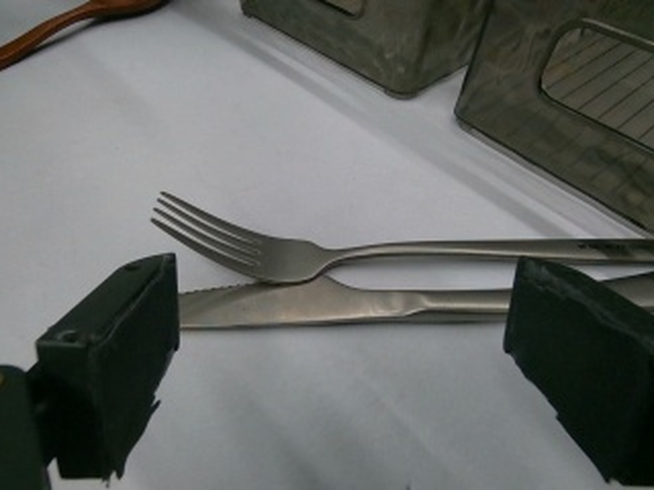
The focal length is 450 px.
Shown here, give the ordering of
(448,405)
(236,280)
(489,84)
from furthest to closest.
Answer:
1. (489,84)
2. (236,280)
3. (448,405)

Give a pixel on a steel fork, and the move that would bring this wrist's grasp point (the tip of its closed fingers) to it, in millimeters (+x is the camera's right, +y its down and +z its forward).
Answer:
(305, 254), offset (-10, -3, 54)

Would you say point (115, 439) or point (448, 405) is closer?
point (115, 439)

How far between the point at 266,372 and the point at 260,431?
0.059 ft

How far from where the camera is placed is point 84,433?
6.2 cm

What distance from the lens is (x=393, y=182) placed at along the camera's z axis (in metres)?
0.196

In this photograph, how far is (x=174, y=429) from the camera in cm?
12.6

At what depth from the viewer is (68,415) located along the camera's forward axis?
0.200ft

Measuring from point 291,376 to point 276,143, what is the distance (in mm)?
116

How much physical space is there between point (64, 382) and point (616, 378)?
0.080 metres

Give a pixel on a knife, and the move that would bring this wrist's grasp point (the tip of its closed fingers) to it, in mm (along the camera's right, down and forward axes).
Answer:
(377, 303), offset (16, 13, 42)

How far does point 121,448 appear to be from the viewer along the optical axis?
0.222ft

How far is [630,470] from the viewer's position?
0.068 meters

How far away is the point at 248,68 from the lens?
0.832 feet

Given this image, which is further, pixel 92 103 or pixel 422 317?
pixel 92 103

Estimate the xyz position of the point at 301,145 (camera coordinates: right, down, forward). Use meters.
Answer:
(-0.012, -0.047, 0.210)

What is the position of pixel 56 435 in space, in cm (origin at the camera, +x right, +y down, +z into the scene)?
(-3.9, 2.8, 6.1)

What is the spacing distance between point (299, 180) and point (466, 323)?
0.298 feet

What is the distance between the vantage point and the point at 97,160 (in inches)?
7.86
